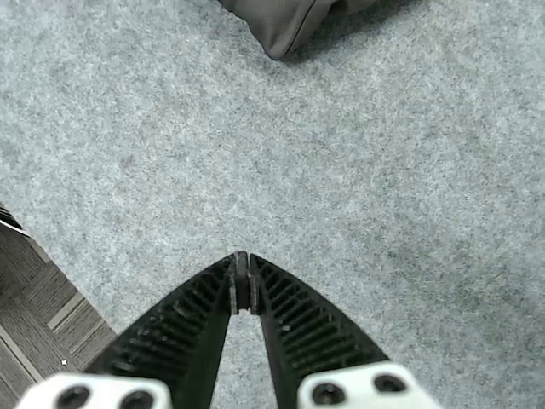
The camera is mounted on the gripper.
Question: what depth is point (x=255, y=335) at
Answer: Looks like 22.8 centimetres.

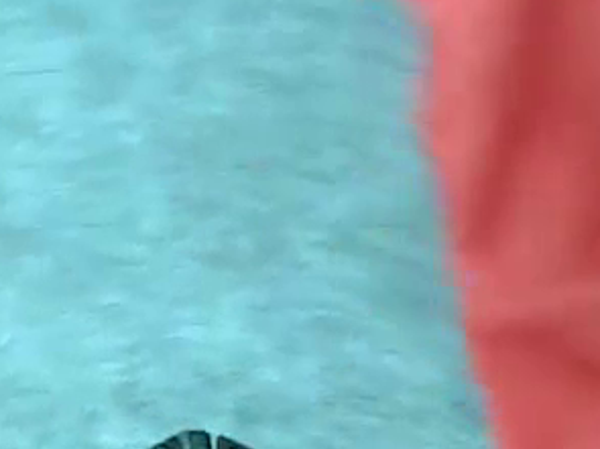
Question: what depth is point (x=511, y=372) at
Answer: Looks like 24.0 centimetres.

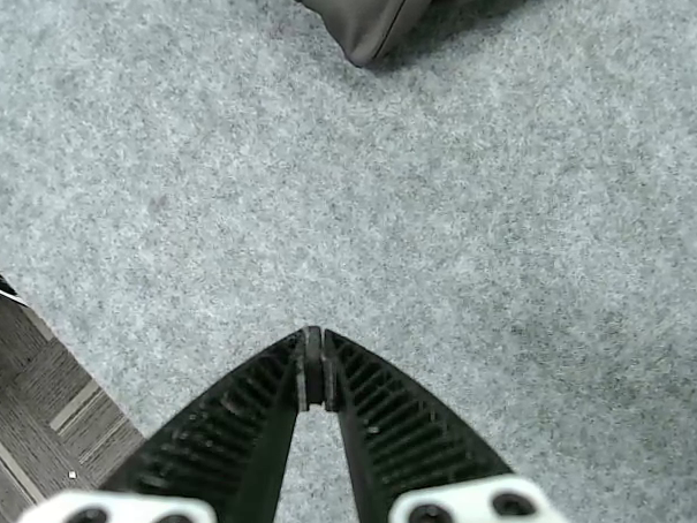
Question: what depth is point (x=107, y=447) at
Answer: Looks like 128.6 centimetres.

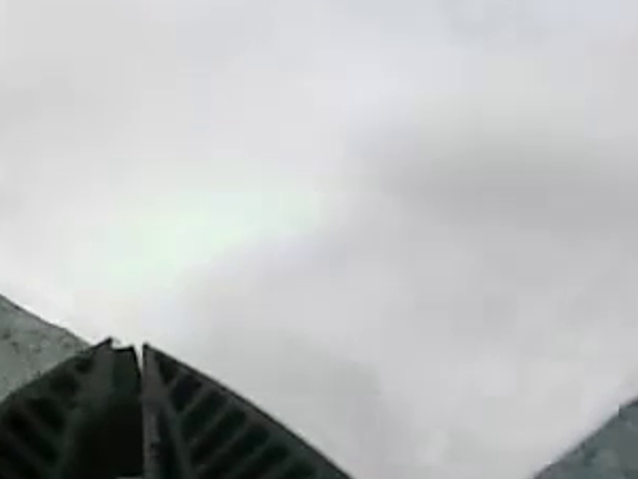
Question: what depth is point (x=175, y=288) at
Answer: Looks like 18.2 centimetres.

